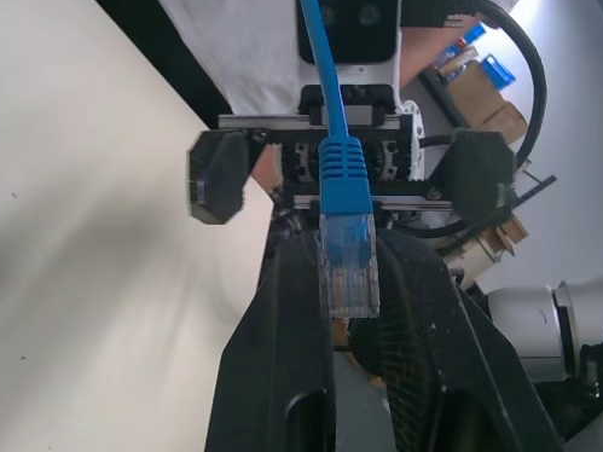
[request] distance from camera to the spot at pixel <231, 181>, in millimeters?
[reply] 174mm, roughly.
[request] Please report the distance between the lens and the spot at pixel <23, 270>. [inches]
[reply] Estimated at 10.3in.
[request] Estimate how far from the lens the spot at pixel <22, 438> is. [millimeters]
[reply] Around 212mm.
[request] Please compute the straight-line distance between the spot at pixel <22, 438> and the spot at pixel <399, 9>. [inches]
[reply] About 9.5in apart.
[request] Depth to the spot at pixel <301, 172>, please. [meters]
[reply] Maybe 0.202m.
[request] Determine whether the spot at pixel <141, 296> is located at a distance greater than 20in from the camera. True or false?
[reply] False
